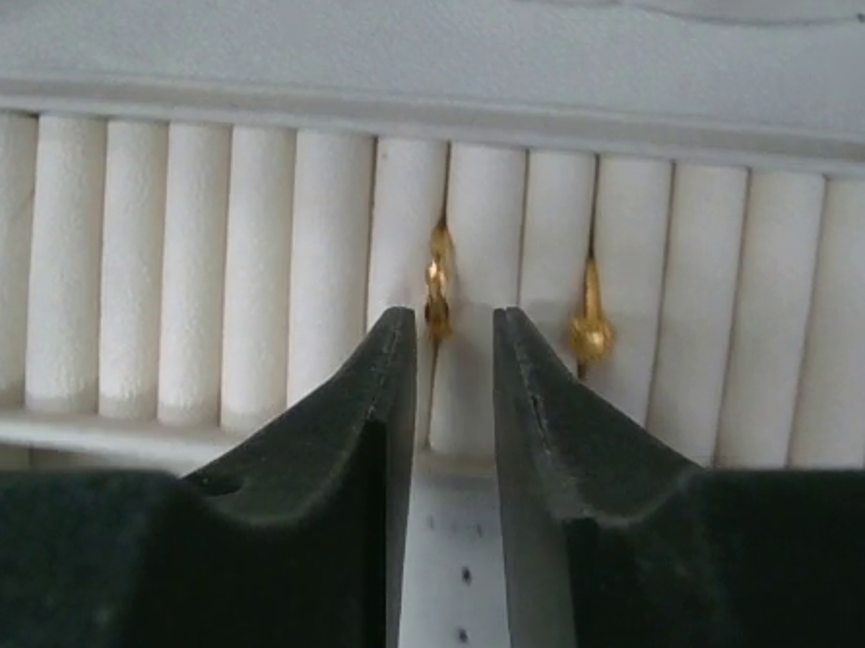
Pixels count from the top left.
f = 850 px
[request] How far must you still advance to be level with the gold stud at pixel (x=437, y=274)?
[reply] 1.1 cm
